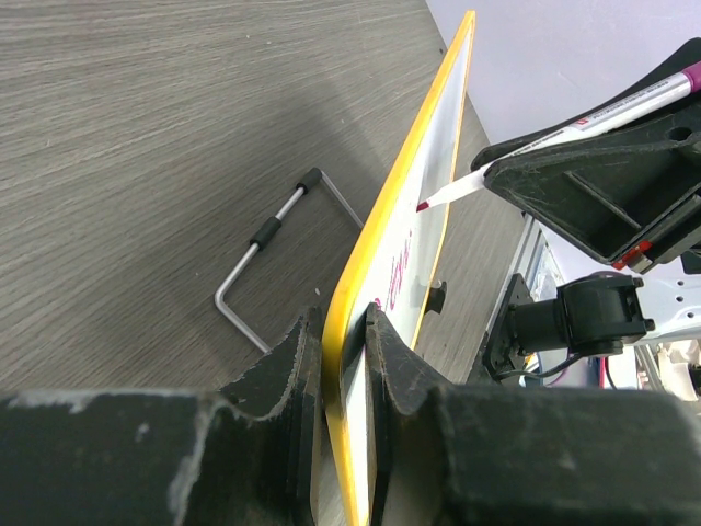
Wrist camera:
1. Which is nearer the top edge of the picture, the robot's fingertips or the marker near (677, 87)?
the marker near (677, 87)
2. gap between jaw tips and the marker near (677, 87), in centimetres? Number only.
17.3
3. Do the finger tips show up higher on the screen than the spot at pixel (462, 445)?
yes
